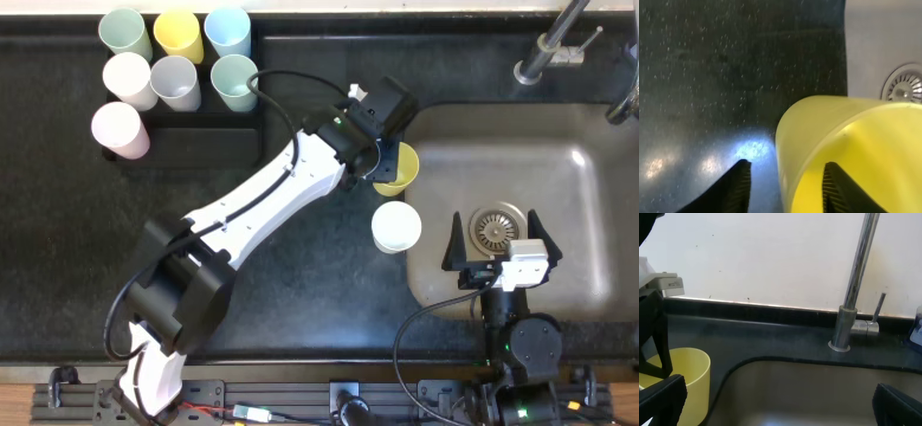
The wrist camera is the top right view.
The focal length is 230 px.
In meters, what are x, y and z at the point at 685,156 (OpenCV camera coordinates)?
(-0.061, 0.032, 0.144)

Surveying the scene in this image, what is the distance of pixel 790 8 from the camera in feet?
0.482

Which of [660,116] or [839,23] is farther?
[839,23]

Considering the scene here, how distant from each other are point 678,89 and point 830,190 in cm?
10.6

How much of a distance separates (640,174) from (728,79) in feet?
0.261

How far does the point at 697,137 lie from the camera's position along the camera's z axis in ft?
0.476

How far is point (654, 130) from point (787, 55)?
96 mm

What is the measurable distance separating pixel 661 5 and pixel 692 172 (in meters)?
0.102

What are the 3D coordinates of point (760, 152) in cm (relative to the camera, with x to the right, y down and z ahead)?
(-1.4, 3.1, 15.7)

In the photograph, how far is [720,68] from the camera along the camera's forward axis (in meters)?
0.142

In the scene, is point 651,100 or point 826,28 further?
point 826,28

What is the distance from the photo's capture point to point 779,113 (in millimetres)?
156

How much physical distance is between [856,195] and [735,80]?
10.2 centimetres

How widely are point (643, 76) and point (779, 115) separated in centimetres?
8.6

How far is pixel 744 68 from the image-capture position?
5.75 inches

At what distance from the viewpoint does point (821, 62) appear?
0.158 m

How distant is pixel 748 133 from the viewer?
153mm

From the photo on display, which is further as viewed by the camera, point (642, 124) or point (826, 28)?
point (826, 28)

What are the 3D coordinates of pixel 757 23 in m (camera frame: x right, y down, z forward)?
(-0.014, -0.052, 0.143)

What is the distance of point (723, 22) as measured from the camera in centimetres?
13.8

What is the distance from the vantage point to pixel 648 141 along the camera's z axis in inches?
5.40
